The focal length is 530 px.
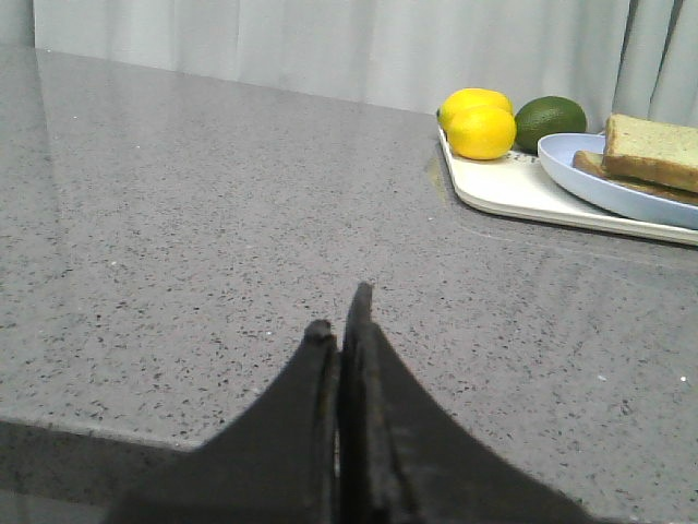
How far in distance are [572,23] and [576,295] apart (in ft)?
1.697

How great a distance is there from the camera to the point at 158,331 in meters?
0.241

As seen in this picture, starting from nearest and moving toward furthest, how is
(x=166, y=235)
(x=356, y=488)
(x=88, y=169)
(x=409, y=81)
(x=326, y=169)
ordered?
(x=356, y=488) < (x=166, y=235) < (x=88, y=169) < (x=326, y=169) < (x=409, y=81)

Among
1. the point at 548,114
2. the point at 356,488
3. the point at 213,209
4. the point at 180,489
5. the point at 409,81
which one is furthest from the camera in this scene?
the point at 409,81

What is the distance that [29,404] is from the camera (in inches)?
7.63

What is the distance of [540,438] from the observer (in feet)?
0.704

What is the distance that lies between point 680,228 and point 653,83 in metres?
0.402

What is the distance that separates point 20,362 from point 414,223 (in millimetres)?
260

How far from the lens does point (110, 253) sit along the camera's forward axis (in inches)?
11.65

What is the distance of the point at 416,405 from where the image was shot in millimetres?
85

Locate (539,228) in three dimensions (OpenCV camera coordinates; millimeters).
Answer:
(148, -7, 418)

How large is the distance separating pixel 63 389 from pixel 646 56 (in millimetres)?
772

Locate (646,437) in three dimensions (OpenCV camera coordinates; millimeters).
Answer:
(123, 83, 224)

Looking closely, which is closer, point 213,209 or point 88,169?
point 213,209

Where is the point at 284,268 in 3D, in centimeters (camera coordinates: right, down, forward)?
(-3.8, 1.7, 30.8)

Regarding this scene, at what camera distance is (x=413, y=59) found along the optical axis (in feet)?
2.426

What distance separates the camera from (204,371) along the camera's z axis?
0.727 feet

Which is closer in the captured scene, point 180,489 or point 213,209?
point 180,489

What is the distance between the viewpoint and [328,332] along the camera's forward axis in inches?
4.54

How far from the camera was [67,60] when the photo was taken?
72.7 cm

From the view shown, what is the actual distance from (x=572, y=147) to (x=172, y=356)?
511 mm

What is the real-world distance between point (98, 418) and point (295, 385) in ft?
0.448

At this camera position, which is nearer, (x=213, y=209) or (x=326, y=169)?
(x=213, y=209)
